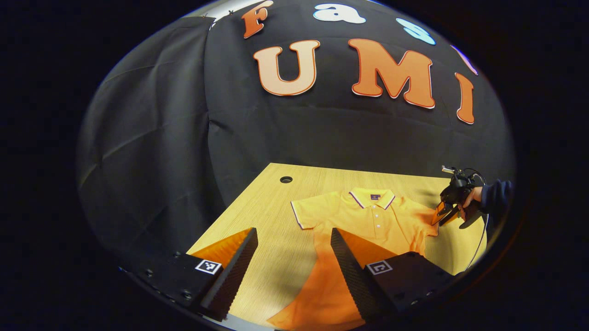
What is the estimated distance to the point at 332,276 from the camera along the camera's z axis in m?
0.226

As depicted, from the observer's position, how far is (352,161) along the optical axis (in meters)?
0.619

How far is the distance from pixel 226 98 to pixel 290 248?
69.6 centimetres

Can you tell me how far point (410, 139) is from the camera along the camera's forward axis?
474mm

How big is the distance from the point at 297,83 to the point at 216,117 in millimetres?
414

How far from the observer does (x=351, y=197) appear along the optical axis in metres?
0.499

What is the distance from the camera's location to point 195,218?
23.50 inches

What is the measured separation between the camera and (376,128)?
506 mm

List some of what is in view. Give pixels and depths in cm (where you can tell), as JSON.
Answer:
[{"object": "dark sleeve", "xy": [494, 195]}, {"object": "light wooden table", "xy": [276, 202], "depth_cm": 50.6}, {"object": "orange polo shirt", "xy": [368, 221], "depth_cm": 38.0}]

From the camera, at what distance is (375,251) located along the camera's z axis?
0.088 m

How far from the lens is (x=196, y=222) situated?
1.972 ft

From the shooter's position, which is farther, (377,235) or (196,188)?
(196,188)

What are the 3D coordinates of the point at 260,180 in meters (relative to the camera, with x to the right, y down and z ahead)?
(-0.152, 0.066, 0.648)

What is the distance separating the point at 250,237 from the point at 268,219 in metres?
0.329

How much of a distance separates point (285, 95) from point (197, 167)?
21.11 inches

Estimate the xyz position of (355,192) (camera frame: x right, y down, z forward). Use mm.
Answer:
(230, 107, 517)

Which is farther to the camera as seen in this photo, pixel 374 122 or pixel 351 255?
pixel 374 122

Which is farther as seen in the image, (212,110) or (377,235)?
(212,110)
